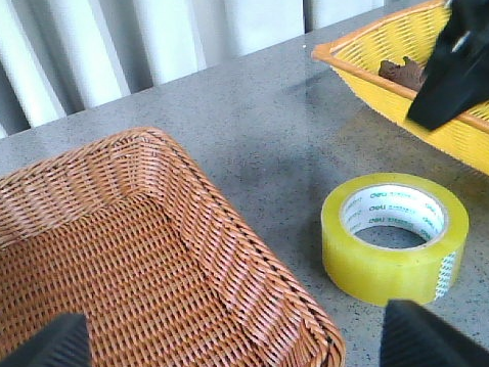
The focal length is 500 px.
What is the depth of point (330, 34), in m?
0.772
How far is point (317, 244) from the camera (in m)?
0.451
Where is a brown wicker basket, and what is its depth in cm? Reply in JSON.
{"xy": [212, 346], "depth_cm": 36.8}
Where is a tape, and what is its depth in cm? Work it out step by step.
Position in the image: (378, 274)
Opposite edges: (322, 239), (464, 239)
Apparent span = 464 - 322 = 142 px
Actual span ≈ 10.3 cm
Distance = focal length * actual span / apparent span = 500 * 10.3 / 142 = 36.3 cm
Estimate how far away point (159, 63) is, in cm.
71.1
